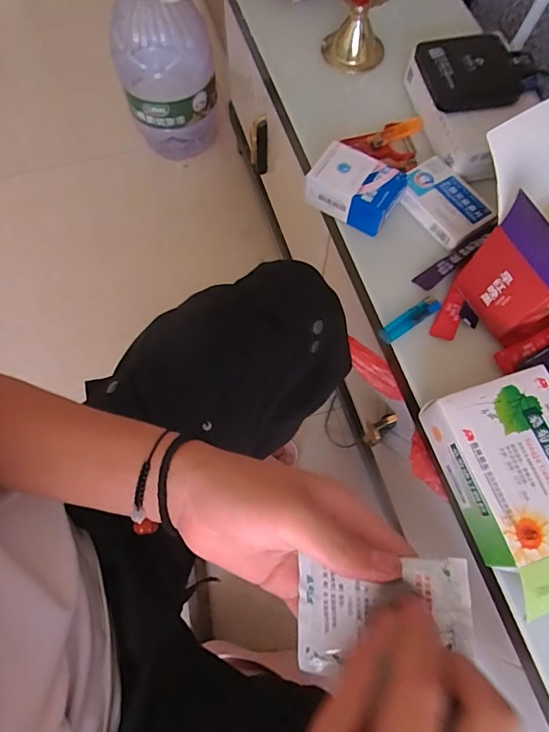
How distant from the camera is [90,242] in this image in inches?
43.60

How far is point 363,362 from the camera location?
0.548 m

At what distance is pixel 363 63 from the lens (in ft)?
2.255

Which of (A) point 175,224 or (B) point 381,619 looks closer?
(B) point 381,619

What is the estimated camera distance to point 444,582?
227 mm

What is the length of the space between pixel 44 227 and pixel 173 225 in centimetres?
30.5

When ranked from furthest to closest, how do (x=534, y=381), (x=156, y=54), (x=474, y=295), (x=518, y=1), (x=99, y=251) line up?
(x=99, y=251) > (x=156, y=54) > (x=518, y=1) > (x=474, y=295) > (x=534, y=381)

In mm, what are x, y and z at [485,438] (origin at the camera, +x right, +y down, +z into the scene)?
(188, 64, 413)

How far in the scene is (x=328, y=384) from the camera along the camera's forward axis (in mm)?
506

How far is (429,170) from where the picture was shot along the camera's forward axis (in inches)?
23.27

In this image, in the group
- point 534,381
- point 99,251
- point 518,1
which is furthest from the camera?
point 99,251

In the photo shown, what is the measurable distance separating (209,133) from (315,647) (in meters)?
1.199

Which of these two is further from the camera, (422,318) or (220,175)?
(220,175)

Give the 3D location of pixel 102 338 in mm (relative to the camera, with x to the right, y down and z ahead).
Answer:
(-381, -60, 1027)

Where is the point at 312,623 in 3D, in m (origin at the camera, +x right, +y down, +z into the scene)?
(0.020, 0.136, 0.246)

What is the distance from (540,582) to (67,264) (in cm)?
106.5

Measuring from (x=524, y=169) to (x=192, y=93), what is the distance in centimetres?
89.0

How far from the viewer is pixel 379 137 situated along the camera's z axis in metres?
0.604

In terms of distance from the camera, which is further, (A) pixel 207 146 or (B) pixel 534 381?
(A) pixel 207 146

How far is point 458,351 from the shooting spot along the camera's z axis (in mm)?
508

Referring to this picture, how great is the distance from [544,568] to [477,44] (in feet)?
2.017

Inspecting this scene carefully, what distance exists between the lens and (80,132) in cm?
121.3

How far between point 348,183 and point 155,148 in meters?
0.804
